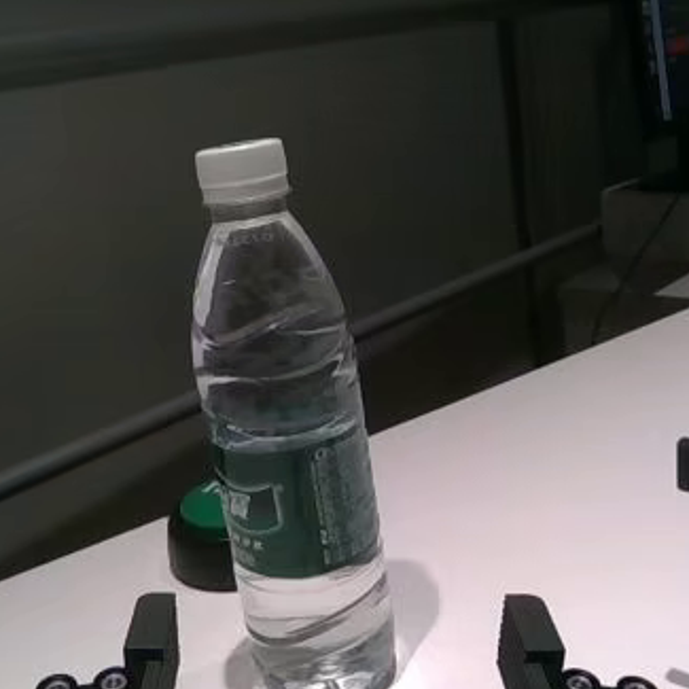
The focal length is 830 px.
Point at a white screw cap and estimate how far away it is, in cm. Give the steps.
Position in the image: (240, 172)
Endpoints: (200, 179), (286, 164)
Size in the image = sqrt((286 - 200)**2 + (179 - 164)**2) = 87 px
Physical size ~ 3.0 cm
Distance = focal length * physical size / size in the image = 830 * 3.0 / 87 = 28.6 cm
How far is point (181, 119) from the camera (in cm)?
100.5
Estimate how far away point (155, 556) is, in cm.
48.7
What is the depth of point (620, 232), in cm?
123.3
